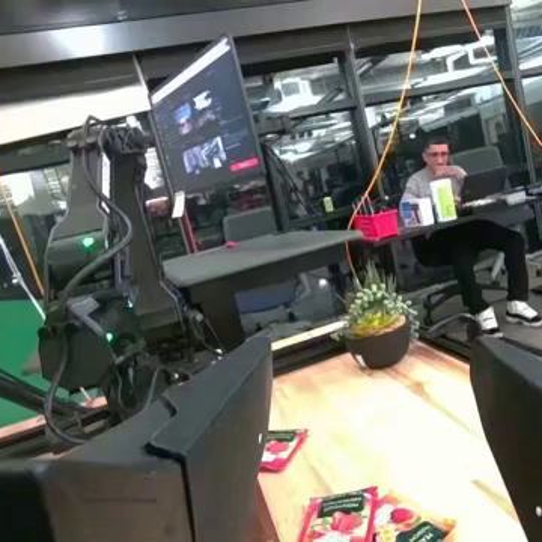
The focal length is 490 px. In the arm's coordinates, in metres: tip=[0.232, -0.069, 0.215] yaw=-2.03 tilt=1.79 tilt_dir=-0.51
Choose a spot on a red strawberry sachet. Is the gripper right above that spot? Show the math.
Red strawberry sachet: at (341, 514)
Where the gripper would land: below the picture
Error right in the picture ≈ -0.056 m
Error up in the picture ≈ 0.266 m
Picture right, in the arm's axes = (cos(yaw), sin(yaw)) = (cos(-2.03), sin(-2.03)) = (-0.443, -0.896)
Picture up, in the arm's axes = (-sin(yaw), cos(yaw)) = (0.896, -0.443)
Move = error right × picture right + error up × picture up = -0.056 × (-0.443, -0.896) + 0.266 × (0.896, -0.443) = (0.263, -0.068) m
Goal = tip + move = (0.232, -0.069) + (0.263, -0.068) = (0.495, -0.137) m
Length of the move = √(0.263² + (-0.068)²) = 0.272 m
Lined up (within 0.02 m)? 0.272 ≥ 0.02, so no
